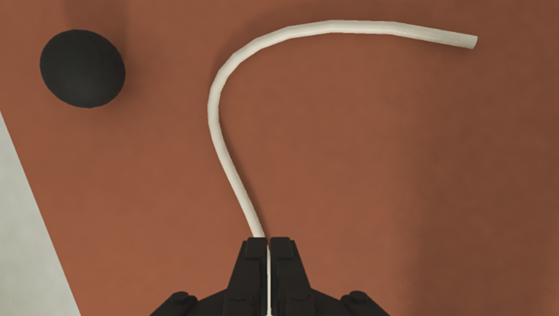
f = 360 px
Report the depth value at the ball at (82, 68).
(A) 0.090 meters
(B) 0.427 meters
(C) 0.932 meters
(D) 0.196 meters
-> (D)
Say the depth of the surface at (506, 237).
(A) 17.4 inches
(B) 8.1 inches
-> (B)
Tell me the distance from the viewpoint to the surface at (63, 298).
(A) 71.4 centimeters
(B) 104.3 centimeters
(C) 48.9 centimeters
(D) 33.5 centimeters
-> (B)
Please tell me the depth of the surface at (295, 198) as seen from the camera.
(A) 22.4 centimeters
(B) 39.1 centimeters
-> (A)
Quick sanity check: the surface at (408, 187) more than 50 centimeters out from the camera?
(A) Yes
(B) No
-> (B)
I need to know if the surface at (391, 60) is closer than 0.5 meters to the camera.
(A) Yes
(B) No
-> (A)
